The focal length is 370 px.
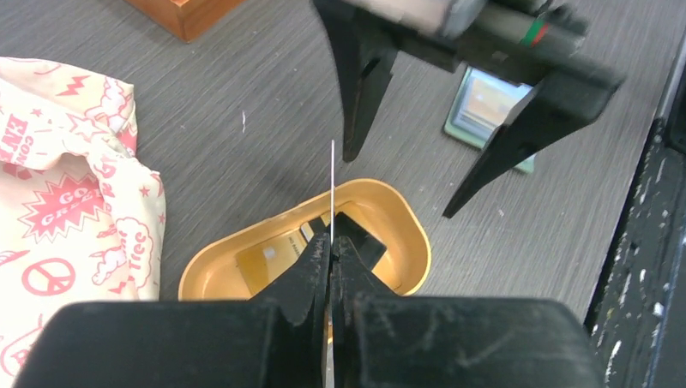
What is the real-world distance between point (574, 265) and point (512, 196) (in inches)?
3.54

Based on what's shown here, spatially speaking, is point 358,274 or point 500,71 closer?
point 358,274

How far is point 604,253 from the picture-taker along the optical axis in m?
0.382

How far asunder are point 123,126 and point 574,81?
330 millimetres

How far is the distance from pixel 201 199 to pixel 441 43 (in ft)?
0.768

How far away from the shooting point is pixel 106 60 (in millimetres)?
353

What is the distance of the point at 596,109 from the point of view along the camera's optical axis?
0.426ft

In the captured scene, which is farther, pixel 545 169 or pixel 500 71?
pixel 545 169

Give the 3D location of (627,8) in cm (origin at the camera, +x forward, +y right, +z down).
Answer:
(54.7, 41.5, -27.2)

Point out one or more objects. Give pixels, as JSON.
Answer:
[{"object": "gold-coloured credit card", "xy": [333, 182]}]

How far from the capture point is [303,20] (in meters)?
0.418

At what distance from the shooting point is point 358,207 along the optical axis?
0.340m

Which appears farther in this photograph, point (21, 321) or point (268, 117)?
point (268, 117)

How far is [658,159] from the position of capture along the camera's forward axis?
1.461ft

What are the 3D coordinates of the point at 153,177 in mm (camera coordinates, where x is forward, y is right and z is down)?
(254, -131, -11)

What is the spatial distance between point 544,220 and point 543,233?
0.048 ft

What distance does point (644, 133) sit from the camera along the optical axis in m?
0.459

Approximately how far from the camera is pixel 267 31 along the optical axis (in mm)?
403
